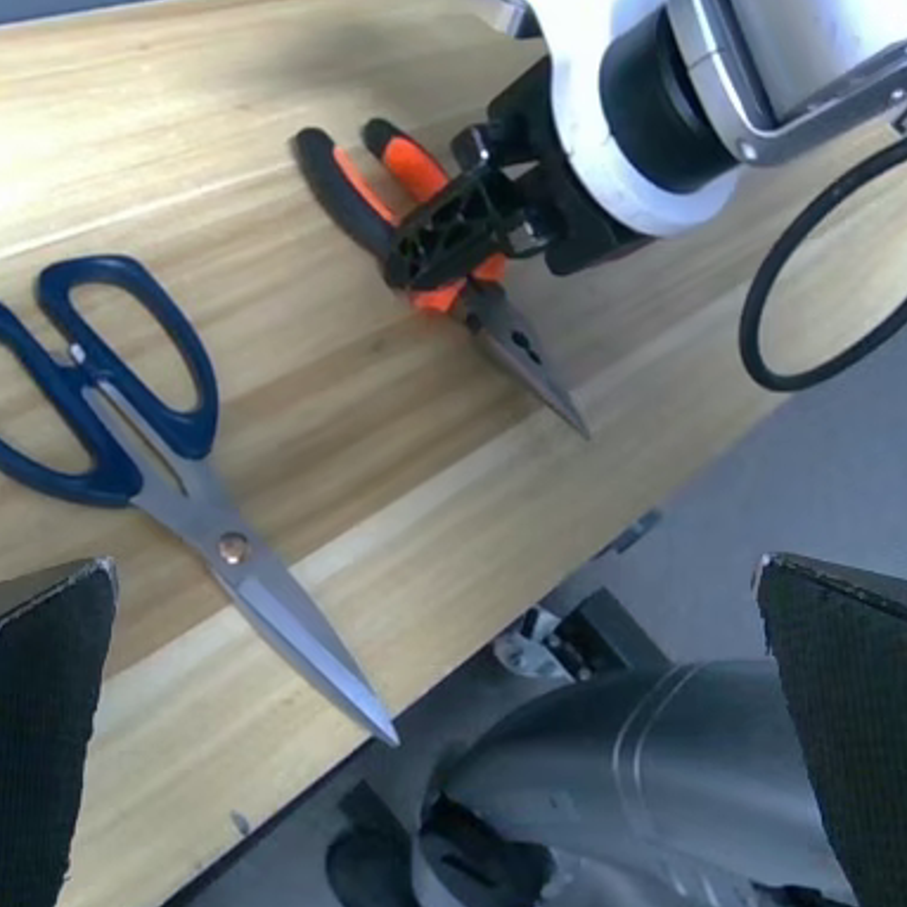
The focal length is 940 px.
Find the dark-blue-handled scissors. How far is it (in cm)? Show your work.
Pixel: (93, 387)
Edge pixels: (56, 357), (379, 738)
Apparent size = sqrt((379 - 56)^2 + (738 - 357)^2) = 499 px
True size ≈ 15.2 cm
Depth = focal length * true size / apparent size = 940 * 15.2 / 499 = 28.6 cm
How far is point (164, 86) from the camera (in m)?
0.370
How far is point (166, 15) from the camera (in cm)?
38.7
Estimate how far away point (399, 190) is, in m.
0.378
